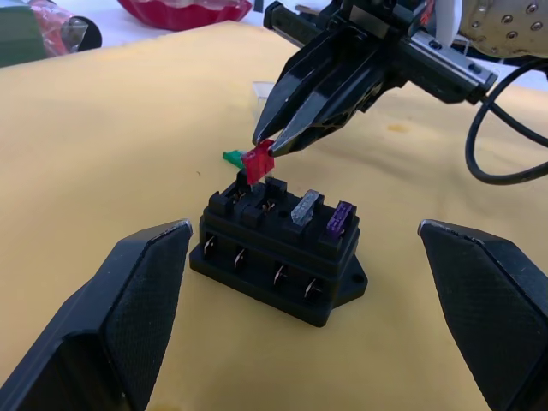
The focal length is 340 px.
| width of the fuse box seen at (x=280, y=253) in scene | 4.9 cm |
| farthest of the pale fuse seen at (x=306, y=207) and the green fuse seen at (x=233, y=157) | The green fuse |
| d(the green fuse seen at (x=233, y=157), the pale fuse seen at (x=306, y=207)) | 10.2 cm |
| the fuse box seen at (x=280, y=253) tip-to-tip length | 7.7 cm |
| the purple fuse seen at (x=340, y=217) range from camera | 13.3 cm |
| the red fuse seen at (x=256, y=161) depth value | 14.2 cm |
